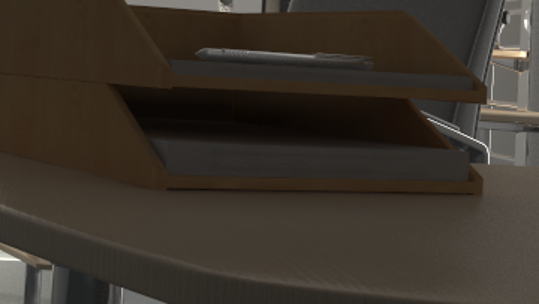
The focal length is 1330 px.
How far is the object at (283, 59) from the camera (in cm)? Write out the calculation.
Opposite edges: (195, 53), (372, 62)
Physical span ≈ 11.1 cm
Span in pixels = sqrt((372 - 195)^2 + (62 - 53)^2) = 177 px
Distance = focal length * physical span / span in pixels = 1330 * 11.1 / 177 = 83.4 cm
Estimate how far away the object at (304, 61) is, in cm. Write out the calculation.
Opposite edges: (245, 57), (371, 62)
Physical span ≈ 8.1 cm
Span in pixels = sqrt((371 - 245)^2 + (62 - 57)^2) = 126 px
Distance = focal length * physical span / span in pixels = 1330 * 8.1 / 126 = 85.5 cm
